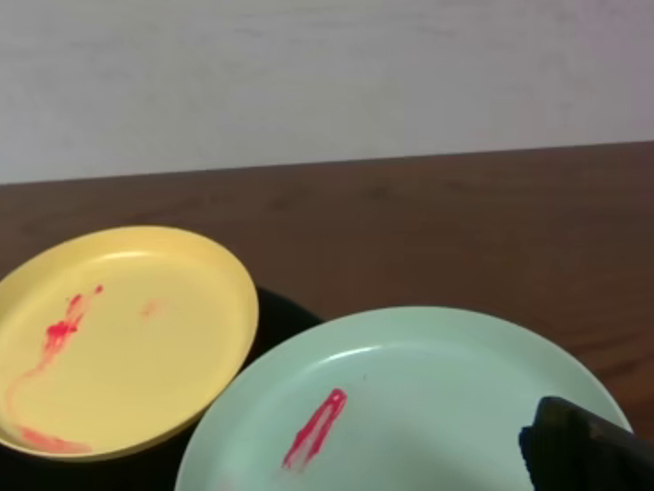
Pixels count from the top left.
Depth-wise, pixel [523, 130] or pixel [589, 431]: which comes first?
pixel [589, 431]

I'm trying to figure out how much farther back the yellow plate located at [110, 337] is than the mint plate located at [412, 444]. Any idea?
7.2 cm

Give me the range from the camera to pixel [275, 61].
53.3 cm

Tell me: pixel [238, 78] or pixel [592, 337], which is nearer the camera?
pixel [592, 337]

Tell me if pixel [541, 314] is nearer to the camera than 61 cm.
yes

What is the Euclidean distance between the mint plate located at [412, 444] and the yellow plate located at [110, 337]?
19.0 cm

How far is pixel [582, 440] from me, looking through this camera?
8.8 cm

